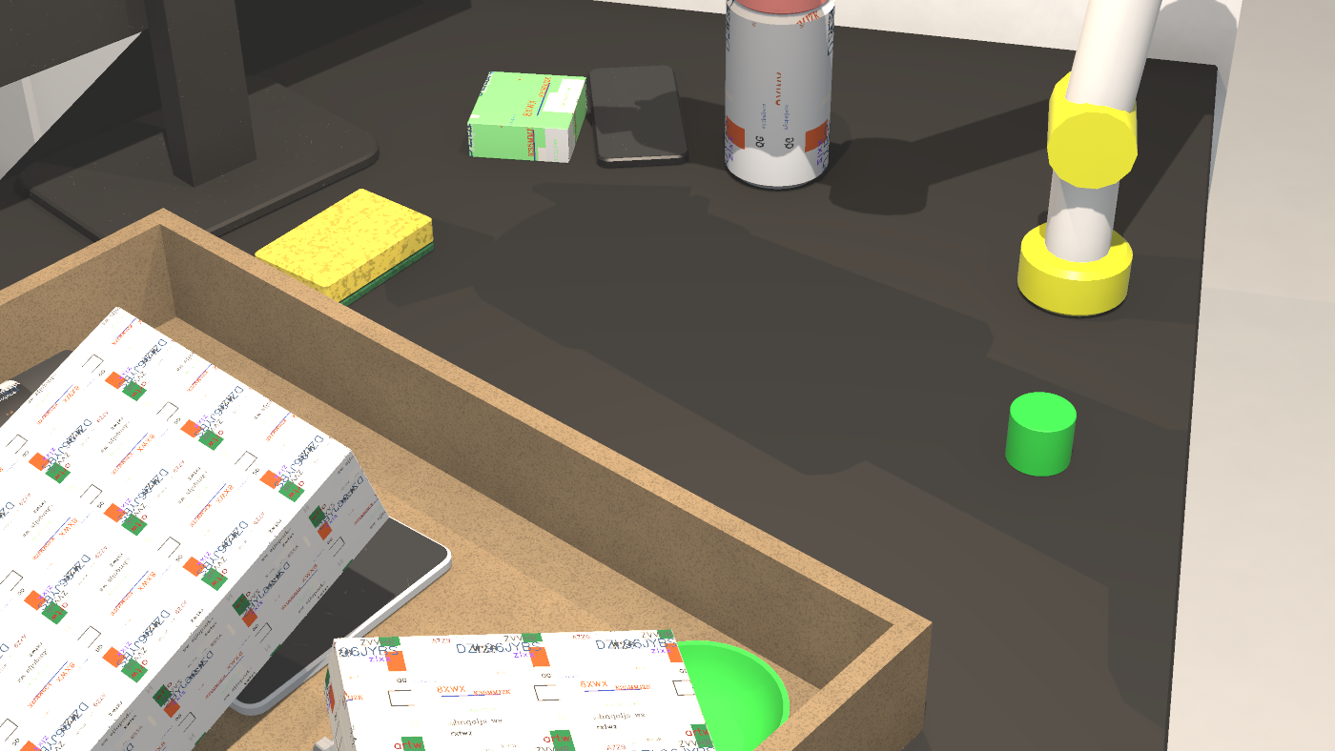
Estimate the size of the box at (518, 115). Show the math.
Actual size ≈ 8.3 cm
Edges: (471, 113), (583, 120)
Size in the image = √((583 - 471)² + (120 - 113)²) = 112 px
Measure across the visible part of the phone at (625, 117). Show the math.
Actual size ≈ 6.8 cm
Edges: (592, 121), (681, 111)
Size in the image = √((681 - 592)² + (121 - 111)²) = 90 px
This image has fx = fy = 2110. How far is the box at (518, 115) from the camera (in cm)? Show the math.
Depth = focal length · actual size / size in the image = 2110 · 8.3 / 112 = 156.4 cm
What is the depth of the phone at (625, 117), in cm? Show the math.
Depth = focal length · actual size / size in the image = 2110 · 6.8 / 90 = 159.4 cm
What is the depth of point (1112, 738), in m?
1.080
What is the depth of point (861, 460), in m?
1.264
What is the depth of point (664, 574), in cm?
115.1
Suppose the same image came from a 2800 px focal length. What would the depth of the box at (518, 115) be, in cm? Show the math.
Depth = focal length · actual size / size in the image = 2800 · 8.3 / 112 = 207.5 cm
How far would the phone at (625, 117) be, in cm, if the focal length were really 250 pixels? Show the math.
Depth = focal length · actual size / size in the image = 250 · 6.8 / 90 = 18.9 cm
